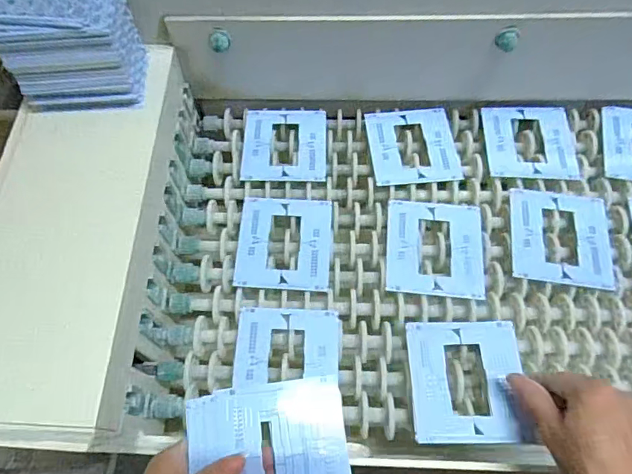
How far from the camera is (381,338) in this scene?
18.86 inches

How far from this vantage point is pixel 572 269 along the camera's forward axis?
503 mm

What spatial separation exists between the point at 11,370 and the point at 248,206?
0.908 ft

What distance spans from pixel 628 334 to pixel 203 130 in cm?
53.5

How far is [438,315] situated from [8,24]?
1.588 ft

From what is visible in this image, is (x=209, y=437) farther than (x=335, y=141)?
No

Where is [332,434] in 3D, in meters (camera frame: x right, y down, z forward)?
(0.013, 0.160, 0.379)

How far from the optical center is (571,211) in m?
0.532

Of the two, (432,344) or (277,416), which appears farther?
(432,344)

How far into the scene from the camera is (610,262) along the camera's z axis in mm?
508

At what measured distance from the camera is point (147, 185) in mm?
442

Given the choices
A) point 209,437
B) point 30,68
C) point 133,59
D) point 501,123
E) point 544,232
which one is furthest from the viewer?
point 501,123

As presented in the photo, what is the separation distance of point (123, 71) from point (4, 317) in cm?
25.0

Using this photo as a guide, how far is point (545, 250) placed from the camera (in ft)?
1.687

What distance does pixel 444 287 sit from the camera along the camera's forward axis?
0.493 m

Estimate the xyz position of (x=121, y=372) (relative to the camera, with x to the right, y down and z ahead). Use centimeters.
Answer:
(-16.8, 11.7, 39.3)

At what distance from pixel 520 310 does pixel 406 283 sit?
0.121m

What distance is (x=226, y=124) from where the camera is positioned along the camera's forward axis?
59.6 centimetres

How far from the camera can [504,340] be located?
17.94 inches

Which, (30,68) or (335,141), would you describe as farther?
(335,141)

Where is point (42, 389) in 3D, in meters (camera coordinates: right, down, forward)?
(-0.241, 0.135, 0.399)

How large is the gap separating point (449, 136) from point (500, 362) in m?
0.271

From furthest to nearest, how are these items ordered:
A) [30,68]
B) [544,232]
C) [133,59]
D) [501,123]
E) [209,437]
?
[501,123], [544,232], [133,59], [30,68], [209,437]
